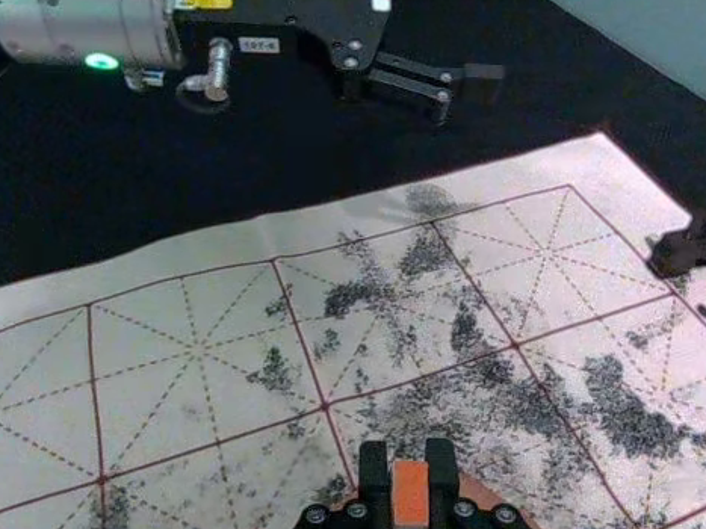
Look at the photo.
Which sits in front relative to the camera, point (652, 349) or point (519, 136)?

point (652, 349)

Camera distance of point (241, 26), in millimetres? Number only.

263

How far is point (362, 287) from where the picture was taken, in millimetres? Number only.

321

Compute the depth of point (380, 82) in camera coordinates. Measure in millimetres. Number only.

254

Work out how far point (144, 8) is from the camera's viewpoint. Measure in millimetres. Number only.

256

